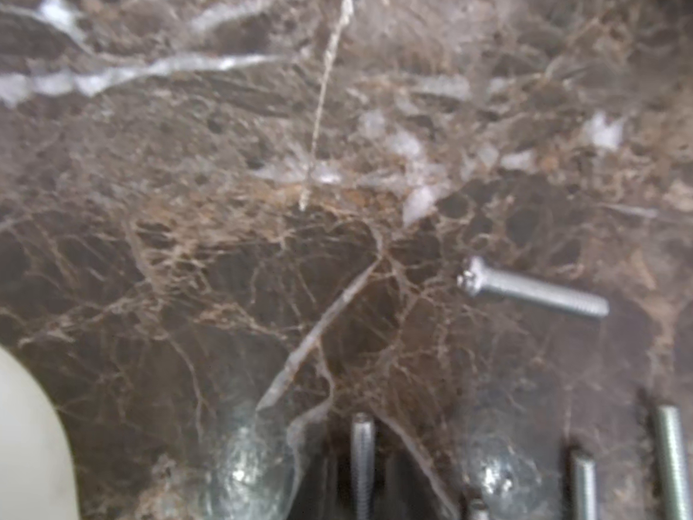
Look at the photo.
Question: What's the approach-axis offset to the screw at (481, 278) from the fingertips in inches?
Answer: 0.6 inches

Question: What's the vertical misalignment between the gripper heading and the screw at (481, 278), seen in the wrist cam in inches?
Answer: Up by 1.7 inches

Question: left or right of the gripper, the screw at (481, 278)?
Answer: Right

